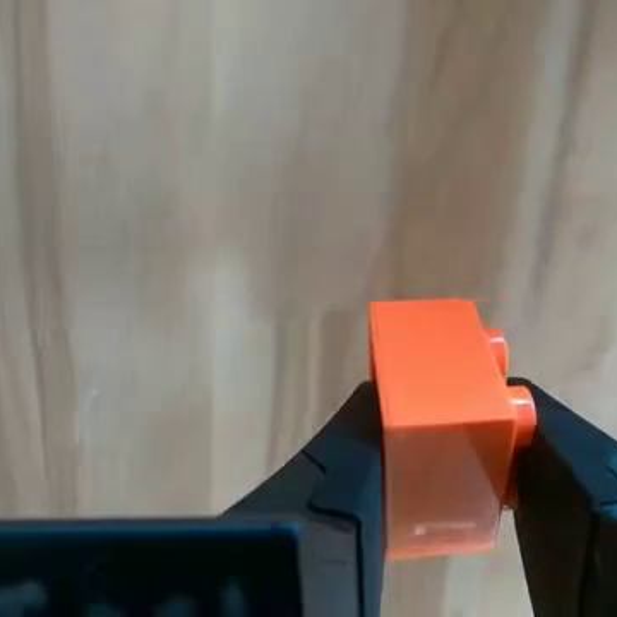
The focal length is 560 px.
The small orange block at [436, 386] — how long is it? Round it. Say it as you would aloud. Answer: four centimetres
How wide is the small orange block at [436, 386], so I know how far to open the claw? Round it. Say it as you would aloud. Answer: two centimetres
